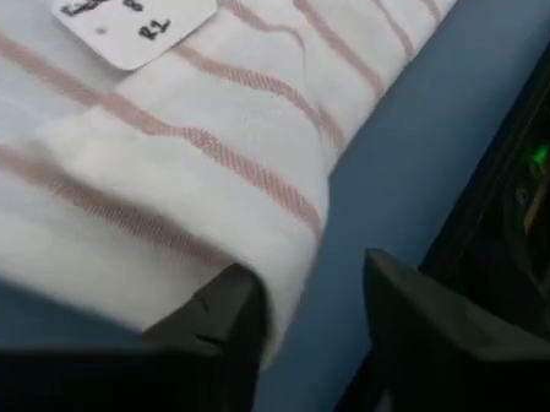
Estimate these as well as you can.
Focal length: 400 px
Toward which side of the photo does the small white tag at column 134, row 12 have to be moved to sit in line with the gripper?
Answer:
right
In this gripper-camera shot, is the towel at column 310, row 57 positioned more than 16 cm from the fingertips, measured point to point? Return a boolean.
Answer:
False
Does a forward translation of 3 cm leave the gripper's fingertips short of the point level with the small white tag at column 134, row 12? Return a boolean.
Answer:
True
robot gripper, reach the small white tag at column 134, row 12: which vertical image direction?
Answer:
up
